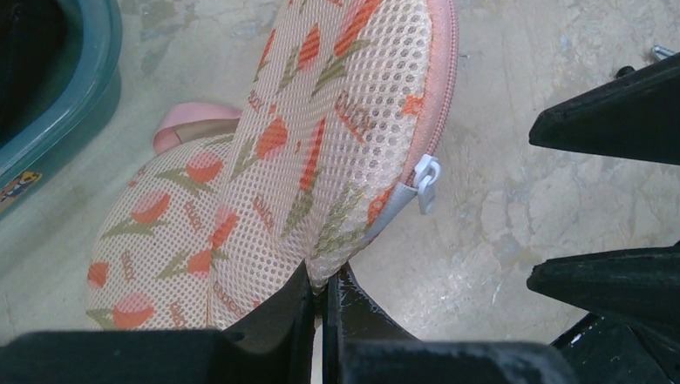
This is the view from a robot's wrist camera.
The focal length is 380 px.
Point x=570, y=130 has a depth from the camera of 4.7 in.
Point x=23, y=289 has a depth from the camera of 10.7 in.
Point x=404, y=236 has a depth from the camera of 11.9 in.
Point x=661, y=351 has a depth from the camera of 12.1 in.
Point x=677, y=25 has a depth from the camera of 13.8 in.
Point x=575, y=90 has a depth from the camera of 13.1 in.
